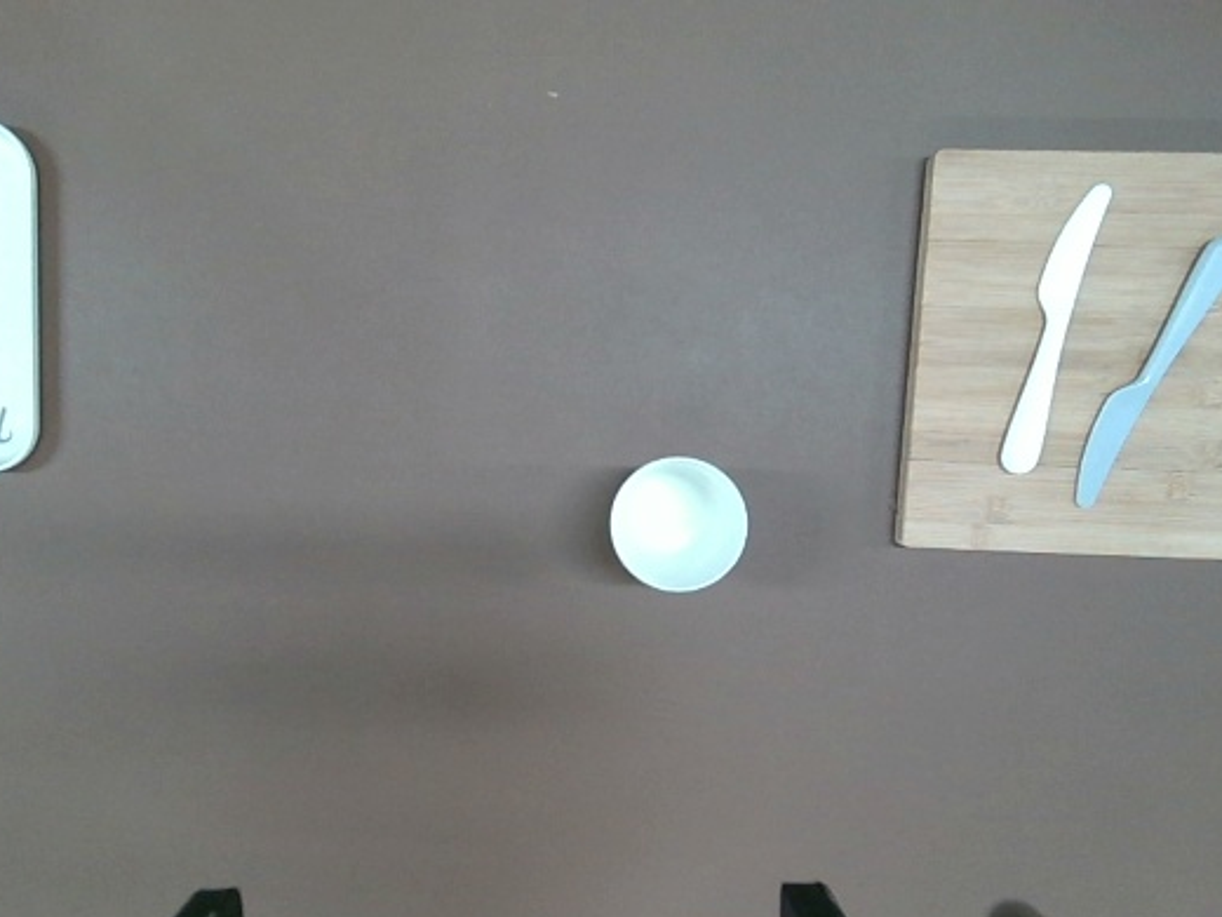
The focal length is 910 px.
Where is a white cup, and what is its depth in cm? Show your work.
Location: (677, 523)
Edge pixels: (677, 457), (677, 591)
Size in pixels = 591 − 457 = 134 px
Real size ≈ 8.0 cm
Depth = focal length × real size / size in pixels = 910 × 8.0 / 134 = 54.3 cm
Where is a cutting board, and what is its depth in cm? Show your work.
Location: (1216, 476)
Edge pixels: (1106, 552), (1114, 153)
Size in pixels = √((1114 − 1106)² + (552 − 153)²) = 399 px
Real size ≈ 23.9 cm
Depth = focal length × real size / size in pixels = 910 × 23.9 / 399 = 54.5 cm
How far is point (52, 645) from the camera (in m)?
0.625
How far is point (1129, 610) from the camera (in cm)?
58.7
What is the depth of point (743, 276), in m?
0.566
